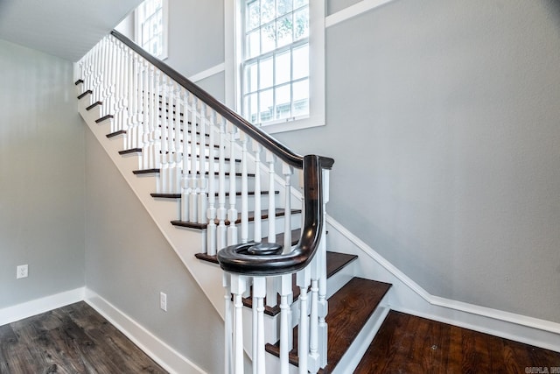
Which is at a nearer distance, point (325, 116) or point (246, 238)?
point (246, 238)

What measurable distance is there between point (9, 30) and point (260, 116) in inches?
82.6

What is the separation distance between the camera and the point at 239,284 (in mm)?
908

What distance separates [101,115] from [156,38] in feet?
6.89

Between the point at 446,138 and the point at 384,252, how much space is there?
917mm

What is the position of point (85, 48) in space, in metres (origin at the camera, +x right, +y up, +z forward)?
(-1.77, 1.26, 2.32)

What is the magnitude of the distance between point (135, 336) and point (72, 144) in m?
1.97

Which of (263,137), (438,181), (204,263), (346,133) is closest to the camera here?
(263,137)

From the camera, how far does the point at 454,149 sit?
66.5 inches

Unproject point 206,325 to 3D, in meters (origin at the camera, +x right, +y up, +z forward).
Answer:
(-0.44, -0.83, 1.53)

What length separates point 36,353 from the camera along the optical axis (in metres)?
1.82

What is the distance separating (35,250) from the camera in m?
2.38

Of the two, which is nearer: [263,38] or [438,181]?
[438,181]

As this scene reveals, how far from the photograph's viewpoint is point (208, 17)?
9.87 feet

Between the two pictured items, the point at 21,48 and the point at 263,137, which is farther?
the point at 21,48

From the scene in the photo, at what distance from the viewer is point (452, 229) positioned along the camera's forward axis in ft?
5.57

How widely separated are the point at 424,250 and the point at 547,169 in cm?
82

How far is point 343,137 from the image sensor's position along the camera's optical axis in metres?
2.12

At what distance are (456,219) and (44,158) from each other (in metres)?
3.51

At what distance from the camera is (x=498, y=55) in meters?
1.55

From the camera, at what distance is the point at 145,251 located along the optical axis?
193cm

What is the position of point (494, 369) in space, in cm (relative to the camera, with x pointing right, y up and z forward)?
(106, -90, 126)

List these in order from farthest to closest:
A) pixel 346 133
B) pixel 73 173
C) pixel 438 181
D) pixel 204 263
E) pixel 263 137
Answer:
pixel 73 173, pixel 346 133, pixel 438 181, pixel 204 263, pixel 263 137
